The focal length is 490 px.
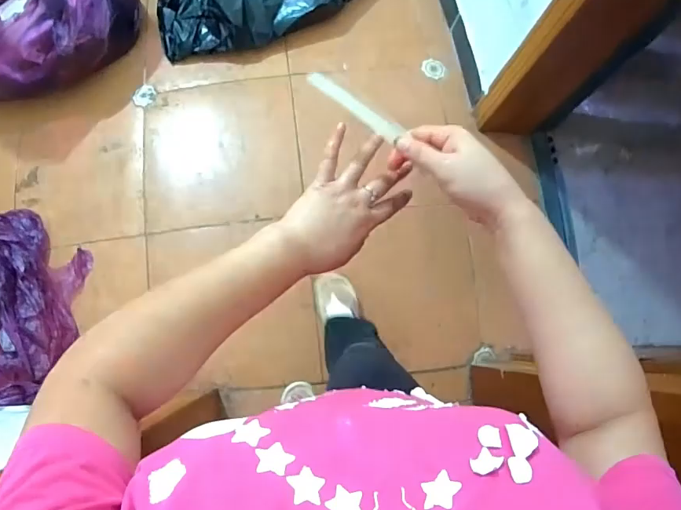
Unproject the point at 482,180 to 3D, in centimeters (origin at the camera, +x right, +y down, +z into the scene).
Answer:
(12.5, -6.7, 40.9)

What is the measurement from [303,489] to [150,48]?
5.483ft

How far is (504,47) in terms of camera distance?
50.29 inches

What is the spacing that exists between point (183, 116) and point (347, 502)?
1.499 meters

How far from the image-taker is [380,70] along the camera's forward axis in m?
1.569

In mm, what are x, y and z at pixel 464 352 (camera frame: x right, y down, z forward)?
(378, 287, 1414)

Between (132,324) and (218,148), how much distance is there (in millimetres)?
1261

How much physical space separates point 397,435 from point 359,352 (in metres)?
0.604

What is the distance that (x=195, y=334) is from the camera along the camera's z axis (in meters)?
0.360

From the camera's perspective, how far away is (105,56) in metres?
1.420

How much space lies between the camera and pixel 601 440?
325mm

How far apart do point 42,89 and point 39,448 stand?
166.9 centimetres

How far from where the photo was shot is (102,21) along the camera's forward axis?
130.4 centimetres

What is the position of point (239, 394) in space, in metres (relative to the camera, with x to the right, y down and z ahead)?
(-0.292, 0.404, 1.345)

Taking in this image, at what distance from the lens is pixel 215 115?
151.9cm

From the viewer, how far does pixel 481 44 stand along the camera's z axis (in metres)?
1.431

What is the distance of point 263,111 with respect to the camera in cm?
153.7
